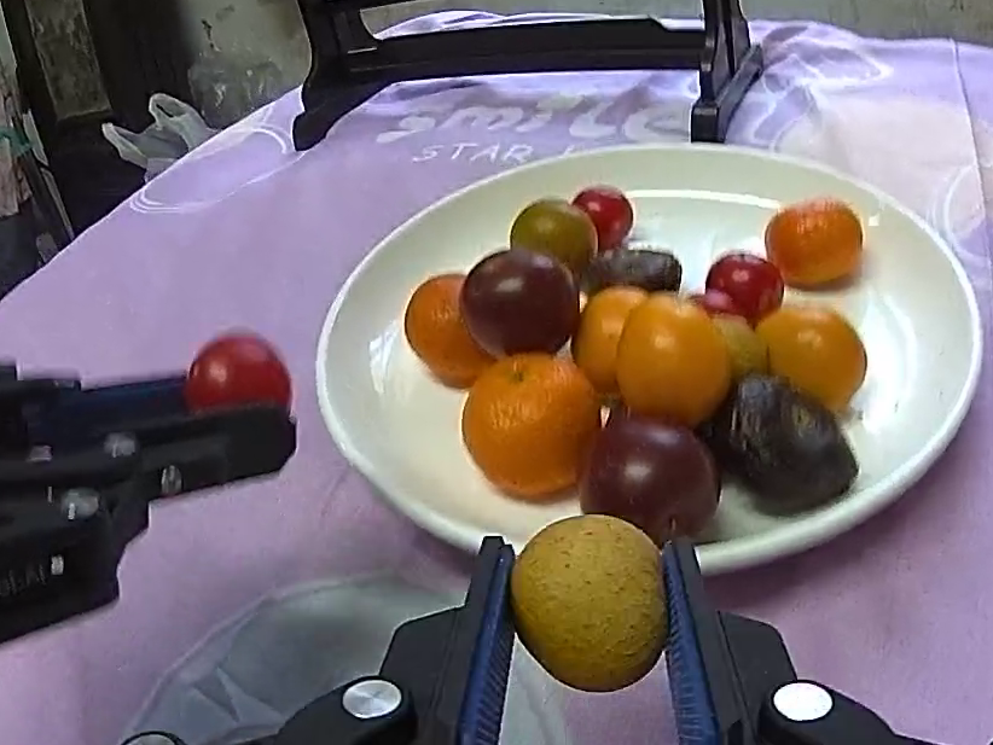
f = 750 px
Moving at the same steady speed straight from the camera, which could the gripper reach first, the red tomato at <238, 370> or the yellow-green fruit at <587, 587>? The yellow-green fruit.
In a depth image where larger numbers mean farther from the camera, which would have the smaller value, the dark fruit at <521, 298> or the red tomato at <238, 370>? The red tomato.
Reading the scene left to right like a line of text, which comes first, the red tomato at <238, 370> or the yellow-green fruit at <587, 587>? The red tomato.
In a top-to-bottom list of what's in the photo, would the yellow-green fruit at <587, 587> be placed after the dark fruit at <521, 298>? Yes.
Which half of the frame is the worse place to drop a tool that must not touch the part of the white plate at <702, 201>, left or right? Right.
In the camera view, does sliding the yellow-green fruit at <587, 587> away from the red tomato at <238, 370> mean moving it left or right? Right.
